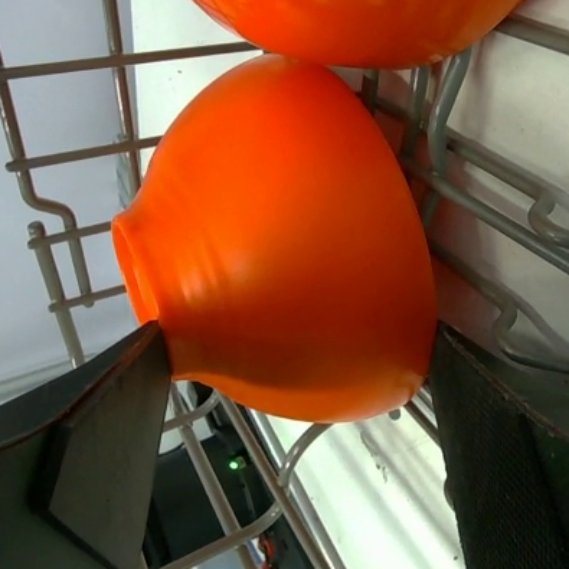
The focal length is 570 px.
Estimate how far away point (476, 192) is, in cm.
12.9
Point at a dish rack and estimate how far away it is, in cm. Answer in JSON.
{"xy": [561, 245], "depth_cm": 10.7}
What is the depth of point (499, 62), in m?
0.115
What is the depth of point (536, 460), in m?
0.076
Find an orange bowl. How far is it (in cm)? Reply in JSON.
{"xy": [270, 241], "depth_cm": 11.5}
